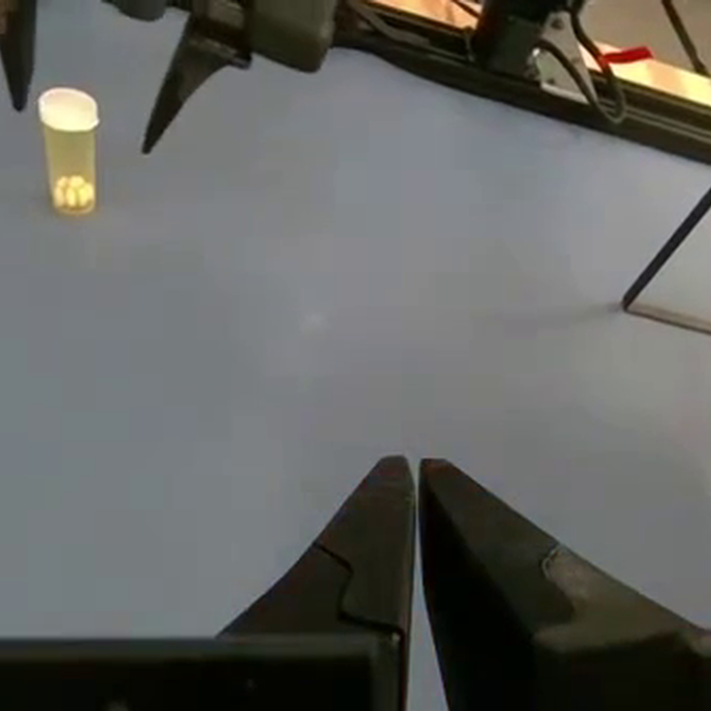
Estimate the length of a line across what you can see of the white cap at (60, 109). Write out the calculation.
Physical span ≈ 2.6 cm
Opposite edges: (39, 109), (96, 109)
Span in the image = 96 − 39 = 57 px
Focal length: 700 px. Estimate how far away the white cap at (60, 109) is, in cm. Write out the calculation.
Distance from the camera = focal length × physical span ÷ span in the image = 700 × 2.6 ÷ 57 = 31.9 cm
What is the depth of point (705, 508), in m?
0.36
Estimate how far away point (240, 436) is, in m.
0.32
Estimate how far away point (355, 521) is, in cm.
8.2
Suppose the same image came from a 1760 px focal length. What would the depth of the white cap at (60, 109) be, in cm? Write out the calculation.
Distance from the camera = focal length × physical span ÷ span in the image = 1760 × 2.6 ÷ 57 = 80.3 cm
